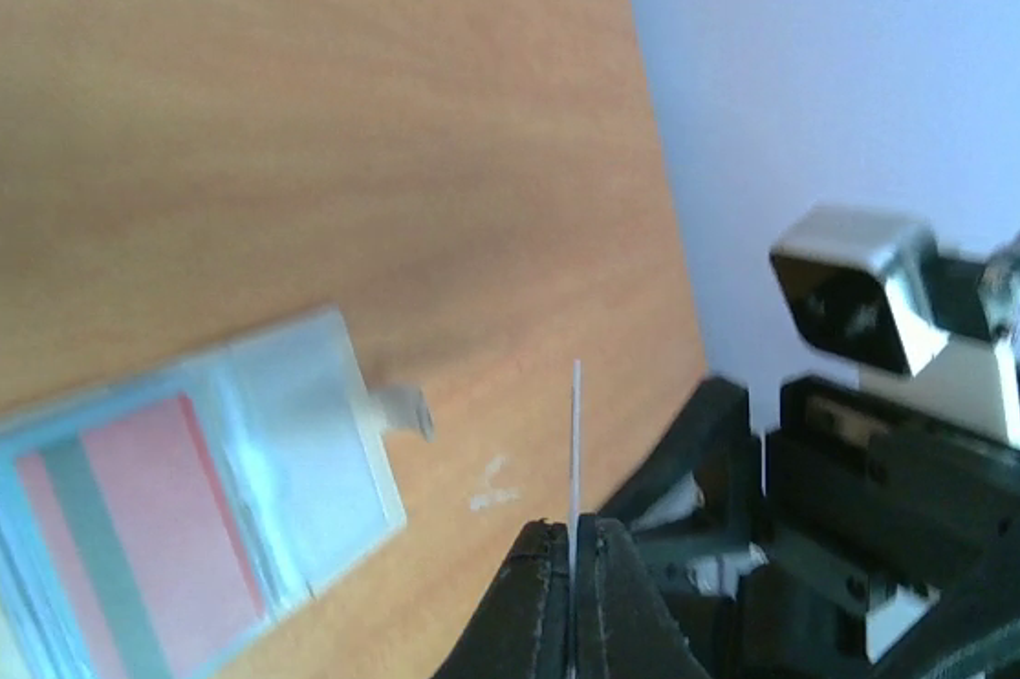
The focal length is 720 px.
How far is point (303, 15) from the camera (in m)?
0.322
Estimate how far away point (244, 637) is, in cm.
24.6
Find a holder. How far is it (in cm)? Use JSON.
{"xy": [308, 441], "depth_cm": 28.6}
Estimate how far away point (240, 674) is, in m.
0.252
